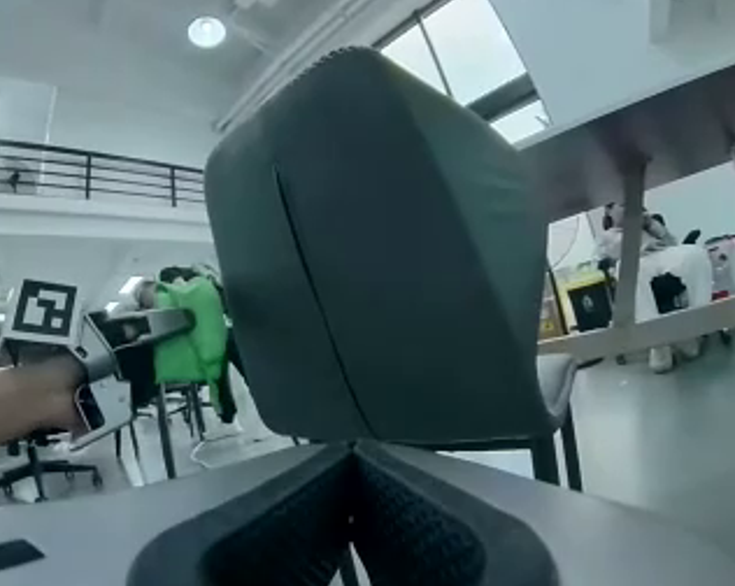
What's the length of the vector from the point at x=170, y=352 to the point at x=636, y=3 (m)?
Roughly 4.032 m.
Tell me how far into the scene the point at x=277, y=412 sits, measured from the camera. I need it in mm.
Roughly 471 mm.
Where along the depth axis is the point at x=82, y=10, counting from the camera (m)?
The point at x=82, y=10 sits about 3.430 m away.
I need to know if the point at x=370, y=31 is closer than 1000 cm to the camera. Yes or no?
Yes.
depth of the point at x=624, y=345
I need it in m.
It's 0.587 m away.
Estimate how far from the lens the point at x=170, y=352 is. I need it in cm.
It's roughly 35.0 cm from the lens.
